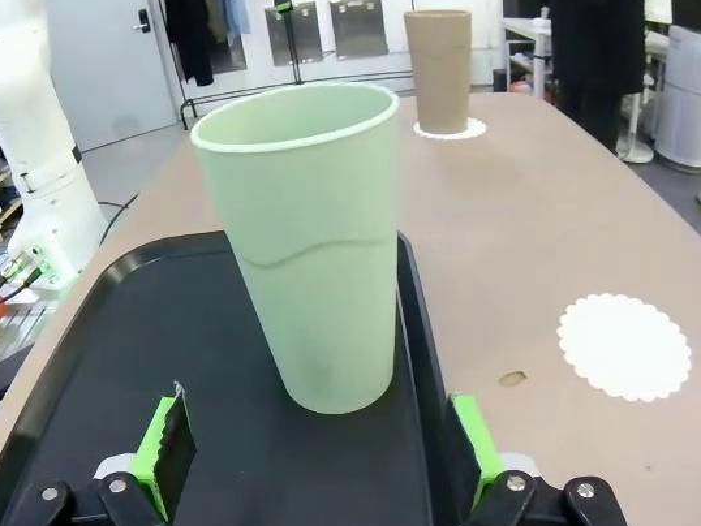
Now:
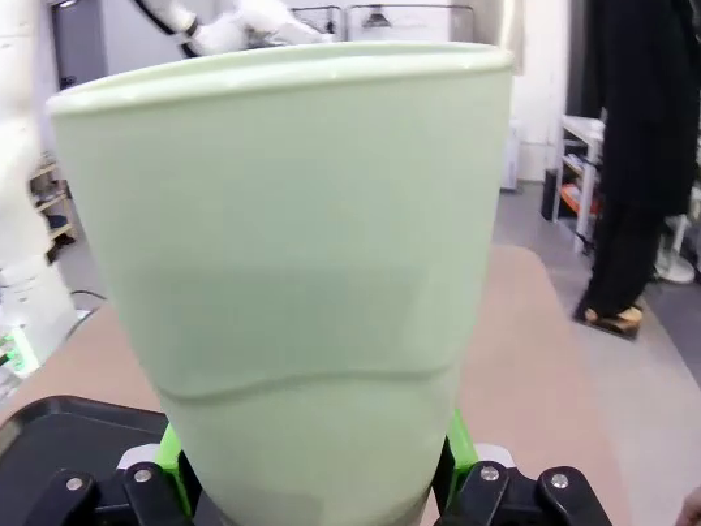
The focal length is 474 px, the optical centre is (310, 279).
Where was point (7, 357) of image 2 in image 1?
[39, 271]
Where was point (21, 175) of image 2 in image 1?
[45, 67]
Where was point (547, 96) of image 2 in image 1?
[484, 2]
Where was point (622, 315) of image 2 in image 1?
hidden
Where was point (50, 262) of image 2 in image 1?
[76, 160]
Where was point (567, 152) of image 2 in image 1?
[513, 52]
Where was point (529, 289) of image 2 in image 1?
[548, 116]
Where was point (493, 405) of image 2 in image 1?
[563, 183]
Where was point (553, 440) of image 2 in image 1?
[622, 200]
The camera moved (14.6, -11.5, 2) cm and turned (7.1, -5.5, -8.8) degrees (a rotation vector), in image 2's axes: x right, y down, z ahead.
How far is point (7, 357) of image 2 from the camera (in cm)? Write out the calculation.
In image 1: (39, 271)
Lens distortion: too large to triangulate
Depth ≈ 65.3 cm
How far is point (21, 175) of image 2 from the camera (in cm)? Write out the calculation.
In image 1: (45, 67)
Lens distortion: too large to triangulate
Depth ≈ 57.0 cm
